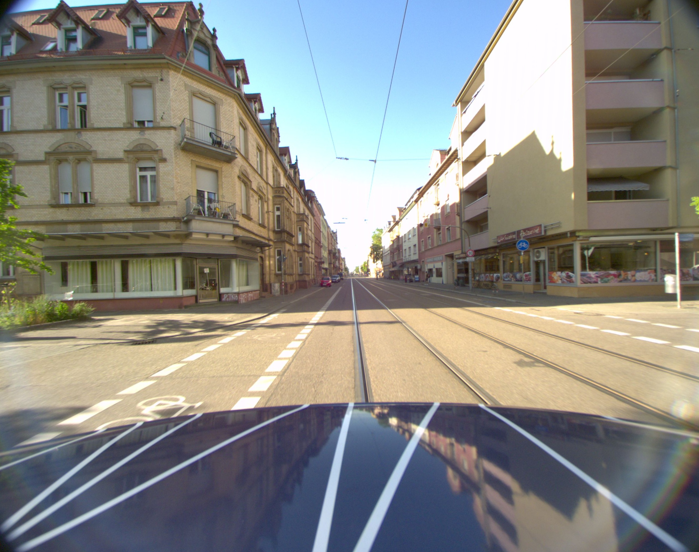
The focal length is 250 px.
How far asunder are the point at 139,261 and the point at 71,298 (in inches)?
161

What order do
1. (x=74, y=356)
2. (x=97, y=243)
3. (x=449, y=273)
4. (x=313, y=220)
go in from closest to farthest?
(x=74, y=356), (x=97, y=243), (x=449, y=273), (x=313, y=220)

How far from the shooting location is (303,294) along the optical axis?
74.4ft

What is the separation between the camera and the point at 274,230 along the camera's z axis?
2153 cm

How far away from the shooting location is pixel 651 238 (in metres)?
11.7

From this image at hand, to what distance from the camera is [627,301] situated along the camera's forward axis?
11.4 m

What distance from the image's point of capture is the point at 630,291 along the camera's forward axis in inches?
486

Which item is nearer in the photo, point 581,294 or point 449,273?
point 581,294

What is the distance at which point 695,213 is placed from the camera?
454 inches

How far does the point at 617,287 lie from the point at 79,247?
87.8ft

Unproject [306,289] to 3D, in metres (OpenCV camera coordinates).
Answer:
(-5.05, 1.58, 29.74)

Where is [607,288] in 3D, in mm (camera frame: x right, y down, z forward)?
(12741, 594, 12346)

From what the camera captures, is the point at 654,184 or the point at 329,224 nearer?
the point at 654,184

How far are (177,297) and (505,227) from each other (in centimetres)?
2014

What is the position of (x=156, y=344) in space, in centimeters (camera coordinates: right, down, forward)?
(-533, 190, 704)

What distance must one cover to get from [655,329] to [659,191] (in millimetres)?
10066

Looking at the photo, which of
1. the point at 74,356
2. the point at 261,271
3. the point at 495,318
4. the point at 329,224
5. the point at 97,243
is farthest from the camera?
the point at 329,224

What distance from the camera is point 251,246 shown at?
16.8m

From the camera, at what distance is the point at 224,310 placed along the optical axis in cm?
1278

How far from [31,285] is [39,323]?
6.77 m

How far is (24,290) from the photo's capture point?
12.8 m

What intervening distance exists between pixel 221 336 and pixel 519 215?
17338 millimetres

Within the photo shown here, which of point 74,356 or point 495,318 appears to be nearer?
point 74,356
